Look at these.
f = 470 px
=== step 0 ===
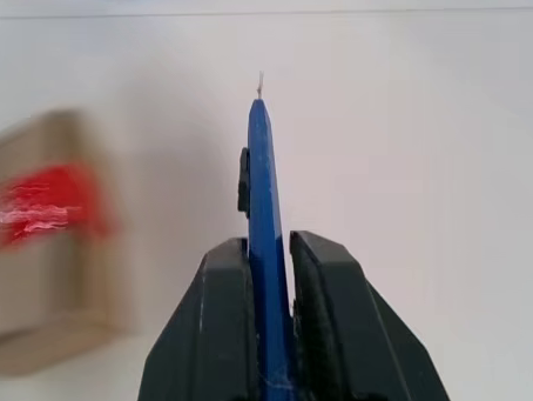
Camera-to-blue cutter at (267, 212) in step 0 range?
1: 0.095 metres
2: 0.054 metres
1
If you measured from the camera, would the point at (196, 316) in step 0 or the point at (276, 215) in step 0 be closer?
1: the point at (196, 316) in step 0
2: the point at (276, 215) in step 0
1
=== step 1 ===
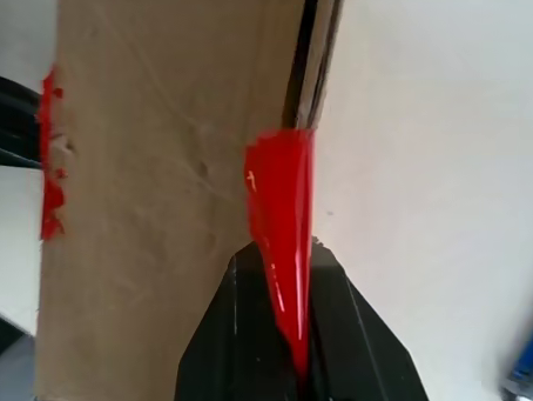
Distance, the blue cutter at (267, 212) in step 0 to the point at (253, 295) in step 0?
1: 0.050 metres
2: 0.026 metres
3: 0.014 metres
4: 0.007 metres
2
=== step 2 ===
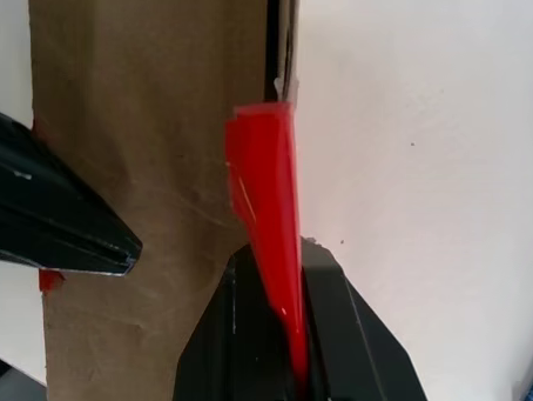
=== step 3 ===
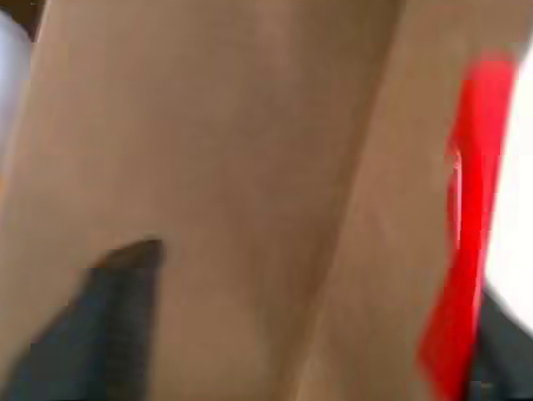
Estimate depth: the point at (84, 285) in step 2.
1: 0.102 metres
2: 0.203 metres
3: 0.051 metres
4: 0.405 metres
1
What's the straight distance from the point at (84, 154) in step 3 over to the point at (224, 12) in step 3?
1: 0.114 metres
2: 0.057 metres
2
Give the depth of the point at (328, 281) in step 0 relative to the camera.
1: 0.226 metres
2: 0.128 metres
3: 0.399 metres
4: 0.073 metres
4
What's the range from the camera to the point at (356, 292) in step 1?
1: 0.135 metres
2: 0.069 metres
2
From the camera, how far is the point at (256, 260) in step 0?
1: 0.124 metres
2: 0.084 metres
2
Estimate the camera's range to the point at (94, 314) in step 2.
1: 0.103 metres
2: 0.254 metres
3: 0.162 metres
1
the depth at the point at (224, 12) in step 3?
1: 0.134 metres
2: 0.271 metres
1
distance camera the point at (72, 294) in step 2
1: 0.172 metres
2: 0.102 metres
2
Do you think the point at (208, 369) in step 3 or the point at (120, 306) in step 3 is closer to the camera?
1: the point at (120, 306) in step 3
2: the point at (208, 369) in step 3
1
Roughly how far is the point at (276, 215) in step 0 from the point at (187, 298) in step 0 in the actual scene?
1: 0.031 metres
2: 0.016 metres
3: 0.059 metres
1
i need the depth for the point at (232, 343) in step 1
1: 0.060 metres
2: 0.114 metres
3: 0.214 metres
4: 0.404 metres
1
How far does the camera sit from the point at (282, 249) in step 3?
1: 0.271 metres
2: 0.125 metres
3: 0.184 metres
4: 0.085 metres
2
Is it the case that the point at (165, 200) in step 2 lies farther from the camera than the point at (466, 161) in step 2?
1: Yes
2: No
2
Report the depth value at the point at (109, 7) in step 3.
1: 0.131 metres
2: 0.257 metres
1
